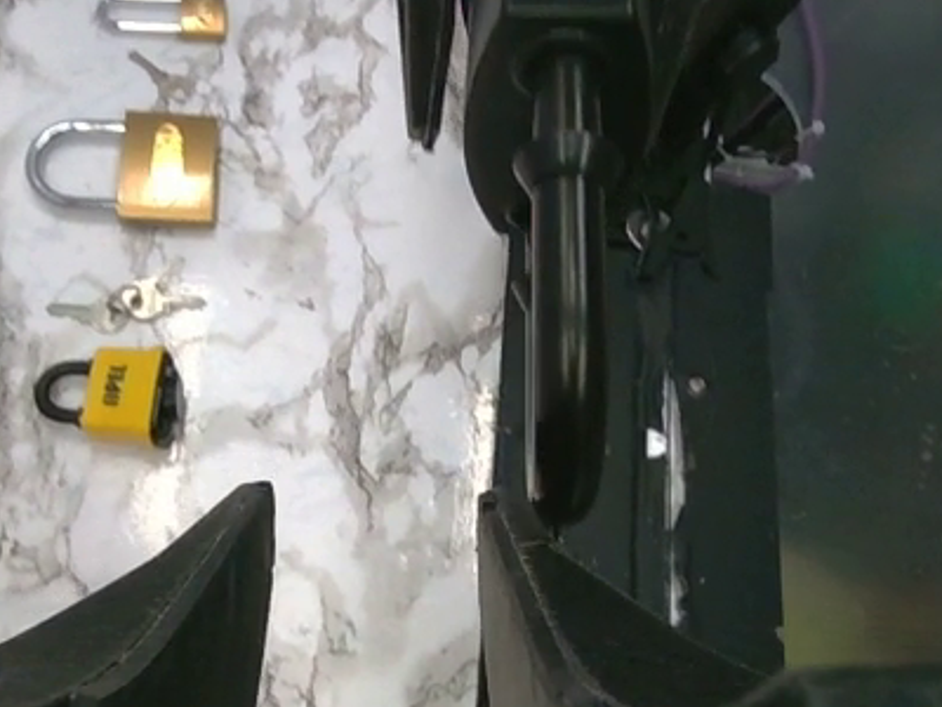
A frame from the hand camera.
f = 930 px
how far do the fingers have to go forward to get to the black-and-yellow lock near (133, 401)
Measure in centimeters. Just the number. 19.7
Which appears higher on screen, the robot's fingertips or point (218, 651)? The robot's fingertips
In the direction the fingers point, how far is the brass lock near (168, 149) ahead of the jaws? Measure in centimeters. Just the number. 34.2
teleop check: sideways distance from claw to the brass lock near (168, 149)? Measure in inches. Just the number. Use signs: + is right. -5.0
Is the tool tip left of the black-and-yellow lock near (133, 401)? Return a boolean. False
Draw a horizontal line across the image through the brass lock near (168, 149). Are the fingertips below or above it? Below
